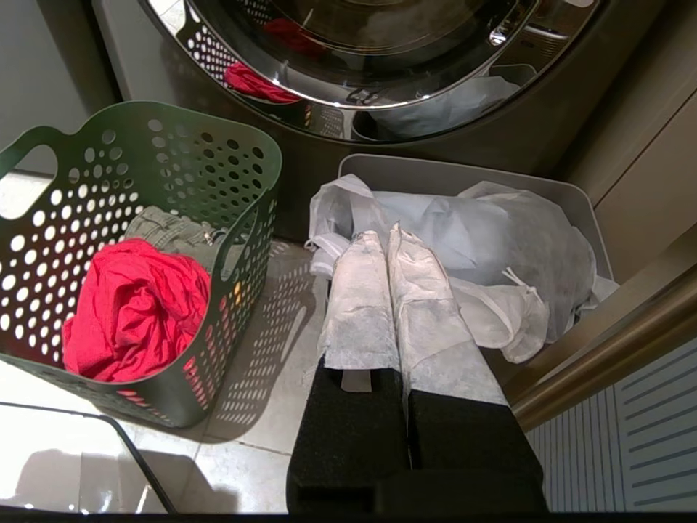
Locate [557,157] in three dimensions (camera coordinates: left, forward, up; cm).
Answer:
(-29.2, 65.7, 14.5)

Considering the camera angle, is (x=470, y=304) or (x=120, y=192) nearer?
(x=470, y=304)

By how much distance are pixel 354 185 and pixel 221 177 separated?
26.9cm

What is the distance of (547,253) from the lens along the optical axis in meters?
0.564

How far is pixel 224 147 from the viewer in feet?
2.208

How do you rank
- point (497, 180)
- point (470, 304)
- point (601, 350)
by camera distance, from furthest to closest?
point (497, 180), point (470, 304), point (601, 350)

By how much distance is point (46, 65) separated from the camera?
2.304ft

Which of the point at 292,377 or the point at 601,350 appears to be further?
the point at 292,377

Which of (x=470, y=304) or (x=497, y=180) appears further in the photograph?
(x=497, y=180)

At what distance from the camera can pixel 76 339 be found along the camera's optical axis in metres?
0.635

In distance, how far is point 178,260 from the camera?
664 millimetres

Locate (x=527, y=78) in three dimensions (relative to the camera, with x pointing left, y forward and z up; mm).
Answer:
(-207, 543, 212)

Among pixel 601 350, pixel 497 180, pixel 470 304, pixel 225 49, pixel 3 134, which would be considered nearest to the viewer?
pixel 601 350

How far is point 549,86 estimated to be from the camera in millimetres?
555

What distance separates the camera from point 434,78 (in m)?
0.572

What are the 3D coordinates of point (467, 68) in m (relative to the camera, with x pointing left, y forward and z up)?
(-0.139, 0.548, 0.226)

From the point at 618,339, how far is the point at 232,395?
61.3 centimetres

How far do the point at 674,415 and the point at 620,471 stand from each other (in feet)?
0.213

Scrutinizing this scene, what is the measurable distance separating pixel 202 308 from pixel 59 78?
43.3cm

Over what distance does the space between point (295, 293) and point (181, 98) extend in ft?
1.214

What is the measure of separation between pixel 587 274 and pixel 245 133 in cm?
48.5

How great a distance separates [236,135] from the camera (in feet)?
2.142

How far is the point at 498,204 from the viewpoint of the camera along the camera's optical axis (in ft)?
1.957
